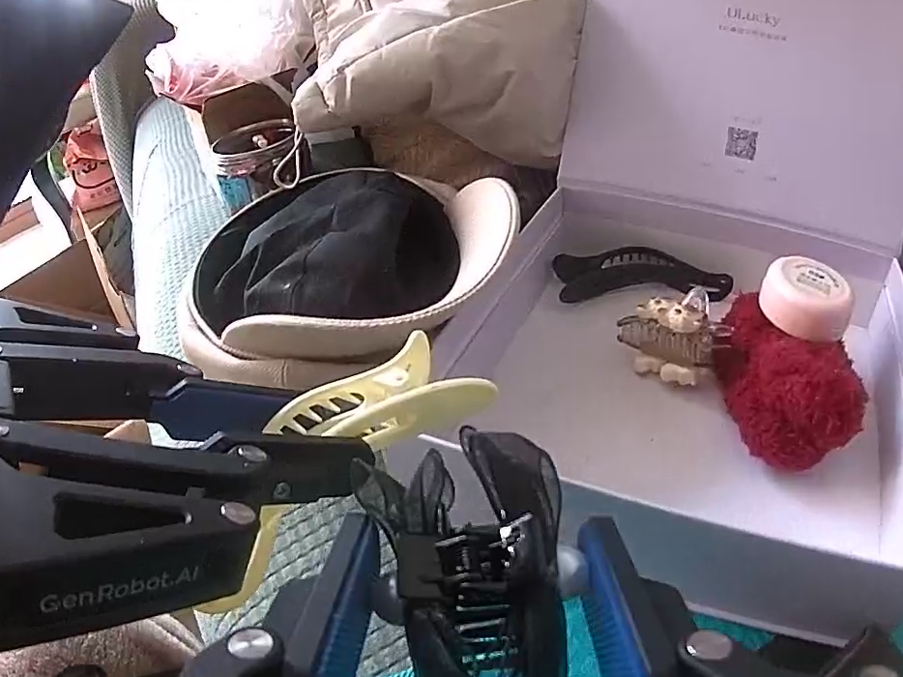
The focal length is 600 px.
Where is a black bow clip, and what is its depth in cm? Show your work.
Pixel: (480, 575)
Edges: (402, 608), (559, 564)
Span in the image = sqrt((559 - 402)**2 + (608 - 564)**2) = 163 px
Physical span ~ 3.0 cm
Depth = focal length * physical span / span in the image = 600 * 3.0 / 163 = 11.0 cm
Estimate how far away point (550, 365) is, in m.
0.323
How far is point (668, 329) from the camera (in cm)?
28.5
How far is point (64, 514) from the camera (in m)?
0.080
